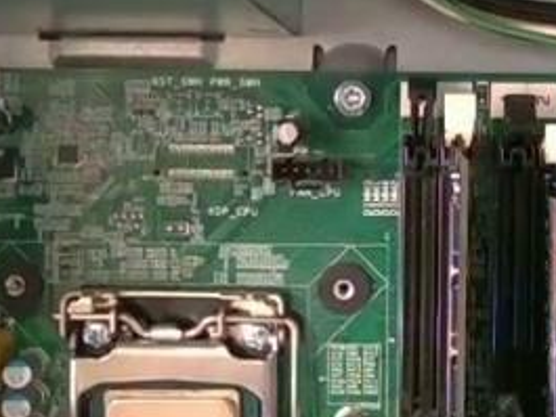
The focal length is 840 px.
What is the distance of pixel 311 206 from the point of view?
191mm

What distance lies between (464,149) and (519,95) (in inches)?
0.84

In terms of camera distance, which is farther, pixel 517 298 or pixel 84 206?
pixel 84 206

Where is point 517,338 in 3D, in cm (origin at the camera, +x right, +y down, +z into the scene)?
(5.1, 2.8, 17.6)

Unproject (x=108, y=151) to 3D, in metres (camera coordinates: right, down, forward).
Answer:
(-0.038, -0.013, 0.197)

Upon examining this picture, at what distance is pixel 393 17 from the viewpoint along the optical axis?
19.2 centimetres

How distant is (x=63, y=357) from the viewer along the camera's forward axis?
0.20 m

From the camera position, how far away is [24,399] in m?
0.20

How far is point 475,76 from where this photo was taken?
18.2 centimetres

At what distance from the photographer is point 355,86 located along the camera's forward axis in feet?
0.61

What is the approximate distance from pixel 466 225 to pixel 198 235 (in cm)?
6.2

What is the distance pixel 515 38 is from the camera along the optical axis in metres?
0.18

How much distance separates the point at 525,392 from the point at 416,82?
0.232ft

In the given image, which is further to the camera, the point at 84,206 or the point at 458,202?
the point at 84,206

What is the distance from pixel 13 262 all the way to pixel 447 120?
10.4 cm

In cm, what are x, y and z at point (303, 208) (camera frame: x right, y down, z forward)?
(0.6, 0.0, 19.2)

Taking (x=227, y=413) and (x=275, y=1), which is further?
(x=227, y=413)

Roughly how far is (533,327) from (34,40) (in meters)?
0.13

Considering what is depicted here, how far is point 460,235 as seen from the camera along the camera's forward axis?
6.70 inches

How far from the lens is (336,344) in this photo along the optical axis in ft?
0.63

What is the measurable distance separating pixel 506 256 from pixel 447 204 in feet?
0.06
